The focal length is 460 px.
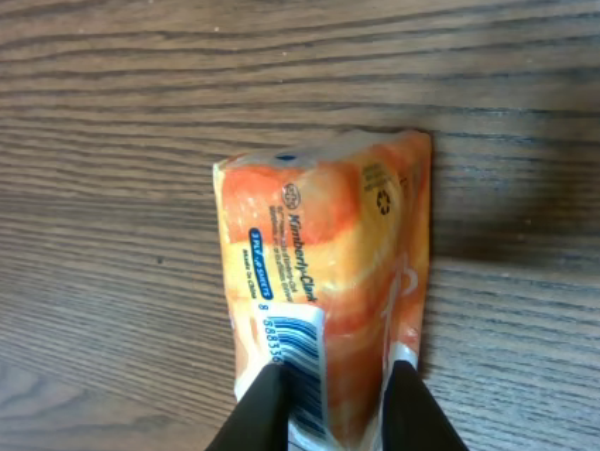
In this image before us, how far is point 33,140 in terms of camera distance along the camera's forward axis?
186mm

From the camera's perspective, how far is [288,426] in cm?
8.2

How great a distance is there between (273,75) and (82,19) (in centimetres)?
7.6

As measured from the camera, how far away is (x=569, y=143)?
0.098 meters

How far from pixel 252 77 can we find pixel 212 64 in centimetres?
1.4

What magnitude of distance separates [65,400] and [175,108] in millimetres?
161

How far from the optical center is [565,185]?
0.100m

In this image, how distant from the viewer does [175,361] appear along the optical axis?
0.179 metres

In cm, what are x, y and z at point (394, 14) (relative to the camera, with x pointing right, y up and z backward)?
(2.3, 5.1, -10.9)

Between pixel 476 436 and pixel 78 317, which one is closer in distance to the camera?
pixel 476 436

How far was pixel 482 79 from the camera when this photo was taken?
0.339 feet

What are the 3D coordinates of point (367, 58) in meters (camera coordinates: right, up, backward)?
(0.017, 0.042, -0.115)

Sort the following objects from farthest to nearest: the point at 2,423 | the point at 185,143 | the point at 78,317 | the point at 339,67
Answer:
the point at 2,423 > the point at 78,317 > the point at 185,143 > the point at 339,67

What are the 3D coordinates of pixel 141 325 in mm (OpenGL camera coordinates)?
(-62, -39, -184)

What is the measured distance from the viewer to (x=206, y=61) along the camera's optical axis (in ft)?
0.453

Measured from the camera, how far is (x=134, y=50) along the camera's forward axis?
0.150 m

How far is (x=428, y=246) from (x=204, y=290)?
82 millimetres

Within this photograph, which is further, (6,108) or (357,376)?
(6,108)

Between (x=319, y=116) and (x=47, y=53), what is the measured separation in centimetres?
11.1

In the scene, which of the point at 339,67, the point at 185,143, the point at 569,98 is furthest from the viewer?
the point at 185,143

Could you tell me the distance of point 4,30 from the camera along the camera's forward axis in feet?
0.583

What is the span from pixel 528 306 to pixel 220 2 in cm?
11.7

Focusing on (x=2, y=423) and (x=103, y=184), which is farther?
(x=2, y=423)
